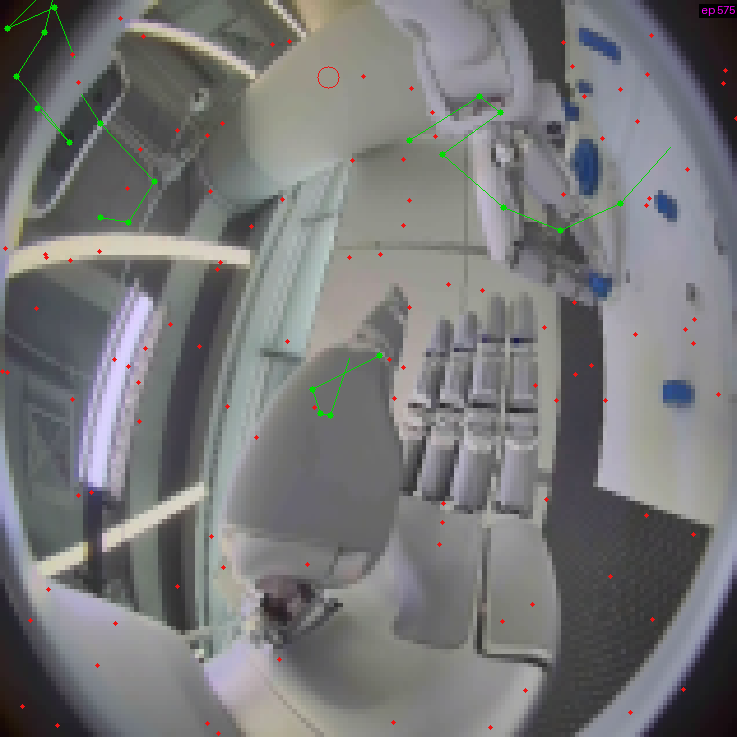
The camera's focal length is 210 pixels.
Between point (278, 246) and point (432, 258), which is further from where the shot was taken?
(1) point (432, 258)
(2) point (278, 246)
2

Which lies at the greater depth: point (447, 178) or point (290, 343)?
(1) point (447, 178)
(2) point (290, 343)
2

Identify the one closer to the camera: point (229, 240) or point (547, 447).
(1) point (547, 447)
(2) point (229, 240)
1

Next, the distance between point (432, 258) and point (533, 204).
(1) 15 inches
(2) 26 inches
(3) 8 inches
2

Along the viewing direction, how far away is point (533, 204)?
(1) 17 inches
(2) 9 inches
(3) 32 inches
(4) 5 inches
3

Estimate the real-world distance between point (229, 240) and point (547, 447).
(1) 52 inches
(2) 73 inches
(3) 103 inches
3

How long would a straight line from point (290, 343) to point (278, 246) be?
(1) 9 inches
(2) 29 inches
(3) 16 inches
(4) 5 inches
2

